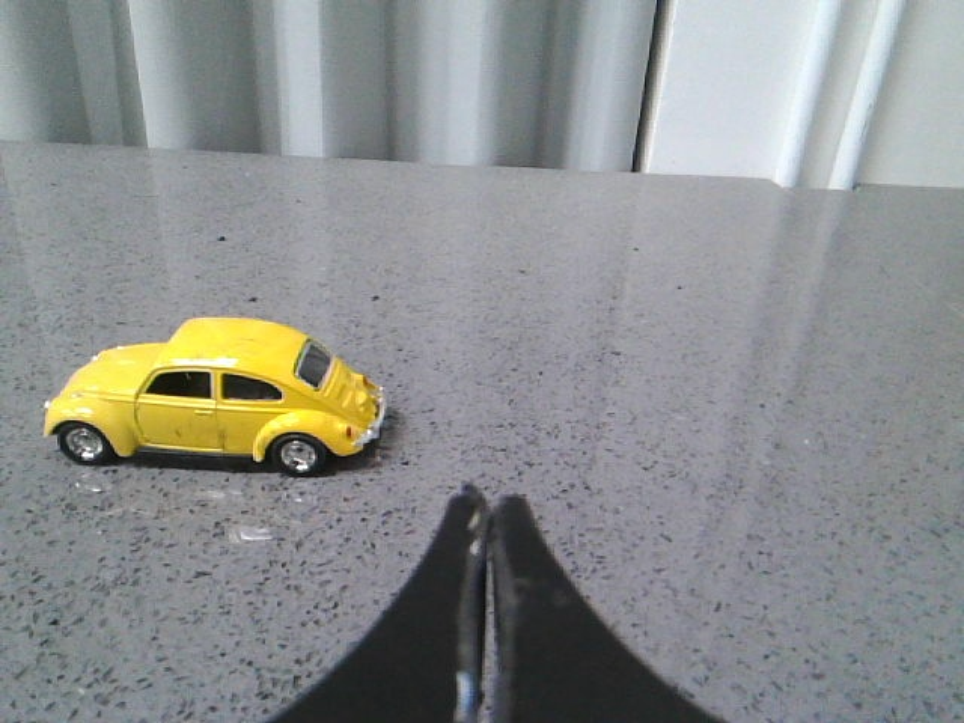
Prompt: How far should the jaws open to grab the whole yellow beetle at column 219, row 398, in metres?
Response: roughly 0.046 metres

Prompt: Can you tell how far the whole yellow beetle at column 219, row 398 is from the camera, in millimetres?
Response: Close to 235 millimetres.

